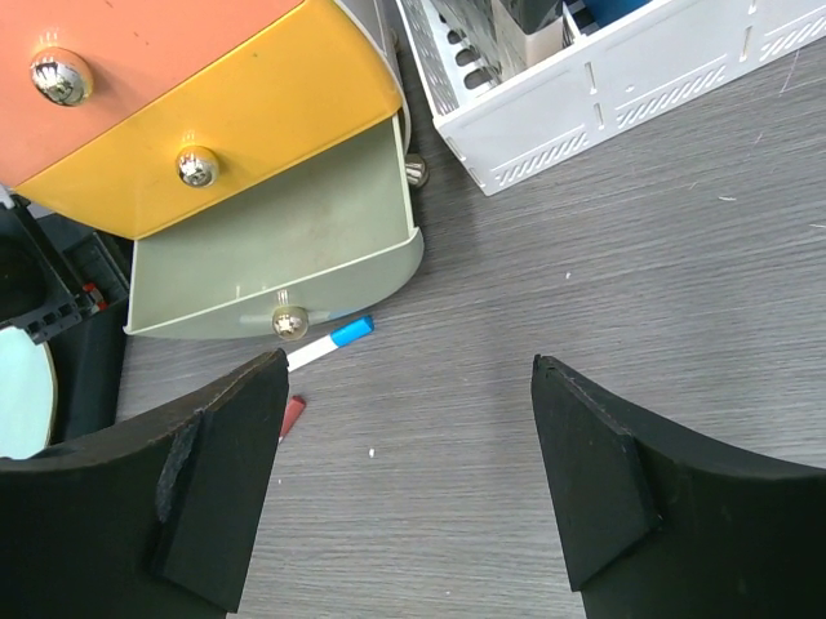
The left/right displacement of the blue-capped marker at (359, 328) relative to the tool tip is 4cm to the left.
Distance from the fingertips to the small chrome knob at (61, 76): 20cm.
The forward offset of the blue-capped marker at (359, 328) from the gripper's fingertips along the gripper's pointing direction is 14cm.
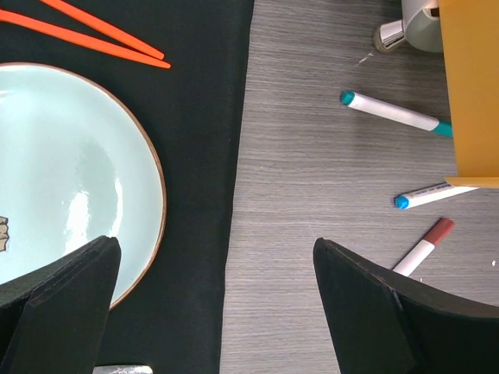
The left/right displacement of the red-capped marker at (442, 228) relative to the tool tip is 21cm to the right.
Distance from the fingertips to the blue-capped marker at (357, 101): 22cm.
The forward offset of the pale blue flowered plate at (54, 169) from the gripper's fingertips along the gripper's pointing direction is 11cm.
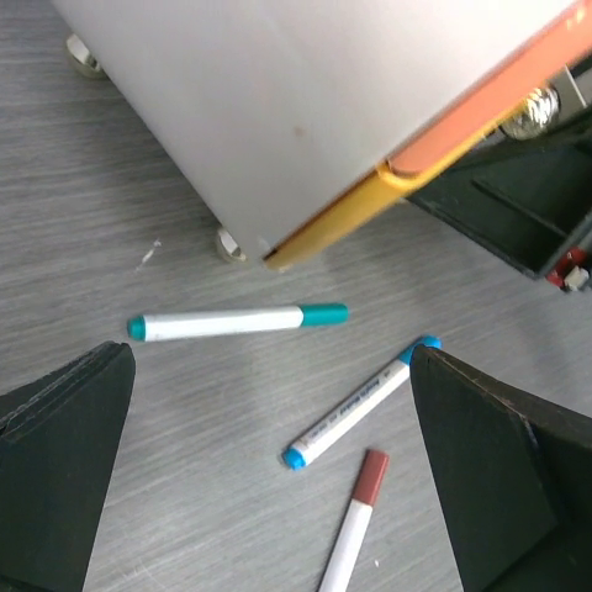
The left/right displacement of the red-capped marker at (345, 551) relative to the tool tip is 4cm to the right.
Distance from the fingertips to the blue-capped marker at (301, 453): 13cm.
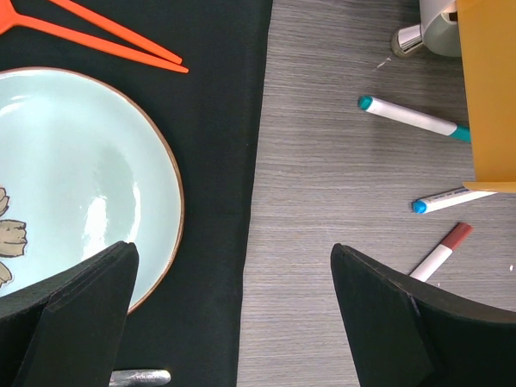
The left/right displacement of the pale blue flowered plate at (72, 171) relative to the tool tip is 13cm to the left.
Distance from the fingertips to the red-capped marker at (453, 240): 26cm.
